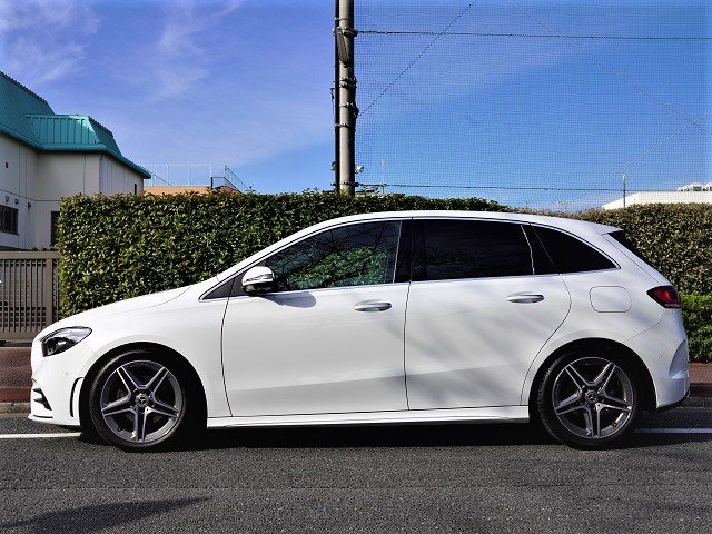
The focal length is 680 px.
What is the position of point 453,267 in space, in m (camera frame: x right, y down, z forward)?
(0.69, 0.00, 4.88)

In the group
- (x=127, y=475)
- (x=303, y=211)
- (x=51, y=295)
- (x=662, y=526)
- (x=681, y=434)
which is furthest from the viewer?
(x=51, y=295)

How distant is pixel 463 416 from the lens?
4.68 meters

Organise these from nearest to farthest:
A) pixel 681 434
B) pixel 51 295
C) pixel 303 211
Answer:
pixel 681 434
pixel 303 211
pixel 51 295

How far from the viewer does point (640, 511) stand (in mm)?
3539

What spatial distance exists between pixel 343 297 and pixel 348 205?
4.64m

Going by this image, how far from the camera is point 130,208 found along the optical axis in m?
9.32

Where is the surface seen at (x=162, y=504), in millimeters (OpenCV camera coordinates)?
(-1029, 1267, 3645)

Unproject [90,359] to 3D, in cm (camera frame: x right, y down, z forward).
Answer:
(-182, 64, 468)

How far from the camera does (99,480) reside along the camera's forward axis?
411 centimetres

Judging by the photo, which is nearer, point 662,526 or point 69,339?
point 662,526

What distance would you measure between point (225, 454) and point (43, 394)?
1.34 meters

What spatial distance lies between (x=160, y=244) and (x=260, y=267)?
16.1 feet

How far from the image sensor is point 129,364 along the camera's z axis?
185 inches

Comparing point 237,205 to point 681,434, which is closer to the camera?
point 681,434

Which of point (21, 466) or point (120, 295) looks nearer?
point (21, 466)

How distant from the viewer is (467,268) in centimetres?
488

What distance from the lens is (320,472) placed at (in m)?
4.28

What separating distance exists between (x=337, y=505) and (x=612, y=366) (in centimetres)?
227

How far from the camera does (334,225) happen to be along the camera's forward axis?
5062mm

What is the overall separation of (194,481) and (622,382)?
2.95 metres

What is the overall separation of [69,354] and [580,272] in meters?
3.63

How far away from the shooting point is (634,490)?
3.89 m
